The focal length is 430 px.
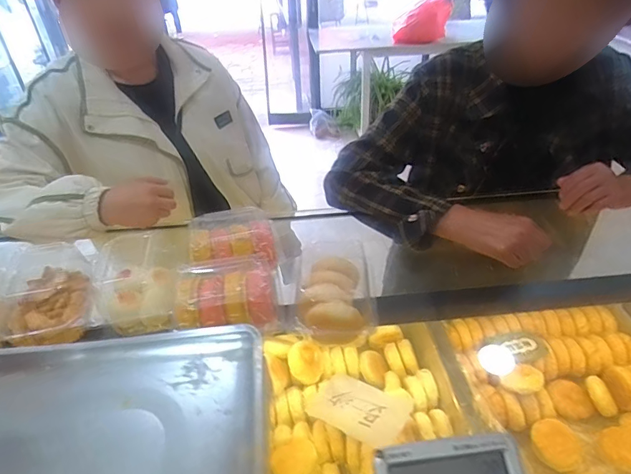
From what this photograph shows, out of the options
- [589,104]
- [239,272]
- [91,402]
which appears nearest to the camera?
[91,402]

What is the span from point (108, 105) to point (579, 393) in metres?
0.995

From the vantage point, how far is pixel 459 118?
758 mm

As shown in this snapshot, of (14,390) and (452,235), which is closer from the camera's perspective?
(14,390)

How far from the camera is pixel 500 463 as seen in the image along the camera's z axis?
0.397 m

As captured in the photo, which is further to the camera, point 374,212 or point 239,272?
point 374,212

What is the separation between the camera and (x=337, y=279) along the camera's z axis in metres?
0.543

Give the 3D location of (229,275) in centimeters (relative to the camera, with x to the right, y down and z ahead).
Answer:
(-10.7, 4.9, 54.1)

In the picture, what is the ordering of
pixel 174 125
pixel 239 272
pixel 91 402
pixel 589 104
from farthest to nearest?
pixel 174 125 → pixel 589 104 → pixel 239 272 → pixel 91 402

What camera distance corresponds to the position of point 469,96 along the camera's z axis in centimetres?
75.7

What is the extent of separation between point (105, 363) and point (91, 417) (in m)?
0.050

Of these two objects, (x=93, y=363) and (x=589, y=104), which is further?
(x=589, y=104)

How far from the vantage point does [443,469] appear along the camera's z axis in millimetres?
393

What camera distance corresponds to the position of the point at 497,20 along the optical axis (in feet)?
1.959

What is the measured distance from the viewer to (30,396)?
37.6cm

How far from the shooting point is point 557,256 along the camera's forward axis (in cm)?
94.7

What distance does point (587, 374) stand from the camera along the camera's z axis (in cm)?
74.9

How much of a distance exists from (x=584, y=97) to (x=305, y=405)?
71.1cm

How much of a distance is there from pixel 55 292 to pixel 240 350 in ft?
1.097

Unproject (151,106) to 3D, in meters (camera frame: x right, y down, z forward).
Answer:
(-0.332, -0.264, 0.877)

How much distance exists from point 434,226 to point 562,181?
23.6cm

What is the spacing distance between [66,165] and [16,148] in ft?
0.264

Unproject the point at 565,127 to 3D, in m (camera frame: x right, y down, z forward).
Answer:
(0.452, -0.198, 0.785)
